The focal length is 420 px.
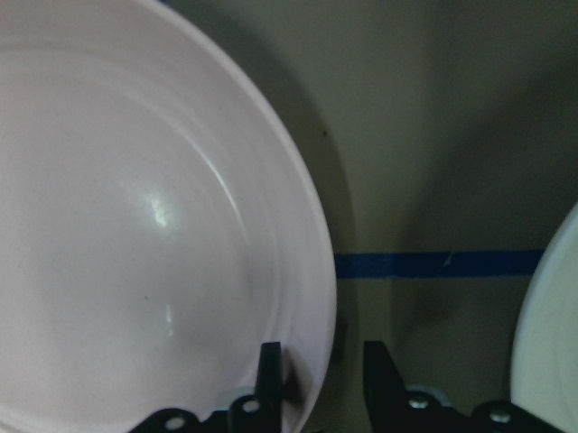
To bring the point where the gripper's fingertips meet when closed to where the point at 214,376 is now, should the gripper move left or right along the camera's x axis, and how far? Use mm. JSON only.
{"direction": "left", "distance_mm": 43}

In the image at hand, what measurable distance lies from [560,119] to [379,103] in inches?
2.47

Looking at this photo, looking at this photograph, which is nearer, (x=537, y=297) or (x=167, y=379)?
(x=537, y=297)

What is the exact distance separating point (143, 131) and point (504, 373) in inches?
6.64

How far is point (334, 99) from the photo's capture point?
149mm

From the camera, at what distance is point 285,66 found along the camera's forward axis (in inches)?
5.80

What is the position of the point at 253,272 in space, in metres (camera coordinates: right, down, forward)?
(-0.015, 0.021, 0.155)

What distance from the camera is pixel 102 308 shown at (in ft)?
0.544

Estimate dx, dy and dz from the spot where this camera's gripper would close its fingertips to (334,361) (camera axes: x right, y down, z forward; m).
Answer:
(0.005, 0.002, 0.012)

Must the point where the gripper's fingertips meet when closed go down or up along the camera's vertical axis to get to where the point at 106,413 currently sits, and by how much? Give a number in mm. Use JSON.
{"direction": "down", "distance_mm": 25}

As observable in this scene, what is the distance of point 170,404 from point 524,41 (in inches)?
7.43

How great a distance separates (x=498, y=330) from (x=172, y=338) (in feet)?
0.424

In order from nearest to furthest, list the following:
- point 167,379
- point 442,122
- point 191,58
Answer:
1. point 191,58
2. point 442,122
3. point 167,379

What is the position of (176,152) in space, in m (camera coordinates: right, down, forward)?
(-0.041, -0.023, 0.148)

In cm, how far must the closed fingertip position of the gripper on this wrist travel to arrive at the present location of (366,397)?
1.9

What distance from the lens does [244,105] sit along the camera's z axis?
130mm

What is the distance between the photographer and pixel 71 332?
16.9 cm

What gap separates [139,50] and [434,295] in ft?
0.450

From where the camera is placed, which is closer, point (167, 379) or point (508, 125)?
point (508, 125)

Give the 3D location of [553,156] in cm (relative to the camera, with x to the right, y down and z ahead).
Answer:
(9.2, -2.1, 14.8)

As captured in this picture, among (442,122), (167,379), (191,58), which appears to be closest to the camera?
(191,58)

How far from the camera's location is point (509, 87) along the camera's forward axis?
0.144 m

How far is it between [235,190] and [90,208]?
56 millimetres

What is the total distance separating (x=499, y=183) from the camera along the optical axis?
152 millimetres

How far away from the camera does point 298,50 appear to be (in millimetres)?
146

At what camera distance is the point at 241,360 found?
0.530ft

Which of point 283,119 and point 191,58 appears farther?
point 283,119
